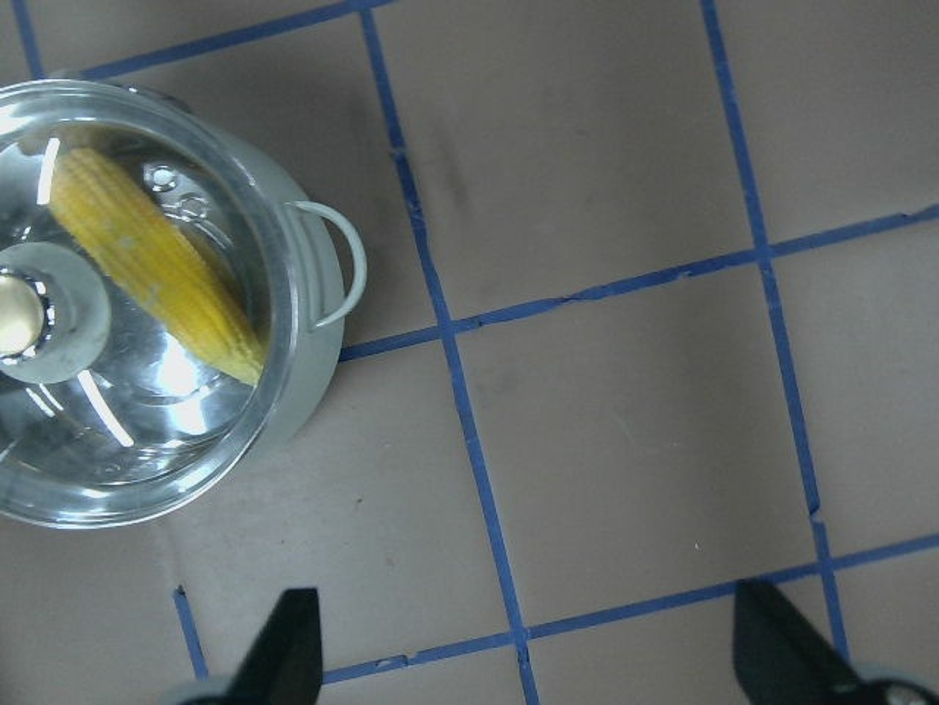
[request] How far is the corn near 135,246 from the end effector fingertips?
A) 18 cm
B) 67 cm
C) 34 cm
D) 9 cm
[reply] C
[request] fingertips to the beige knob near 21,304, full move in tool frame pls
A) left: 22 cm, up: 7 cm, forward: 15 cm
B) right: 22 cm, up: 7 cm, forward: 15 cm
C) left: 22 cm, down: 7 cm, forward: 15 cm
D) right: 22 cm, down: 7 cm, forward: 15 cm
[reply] A
